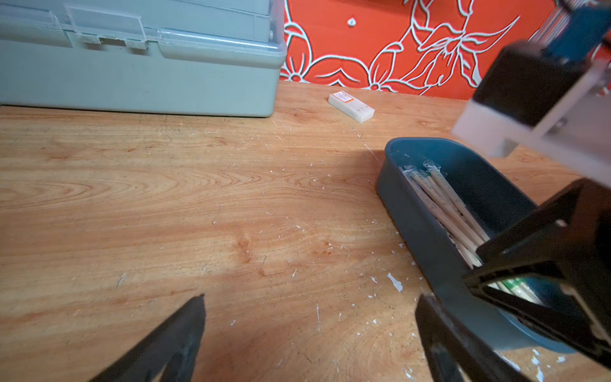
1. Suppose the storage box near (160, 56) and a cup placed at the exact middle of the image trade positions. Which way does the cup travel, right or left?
left
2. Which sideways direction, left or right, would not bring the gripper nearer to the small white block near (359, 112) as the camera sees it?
left
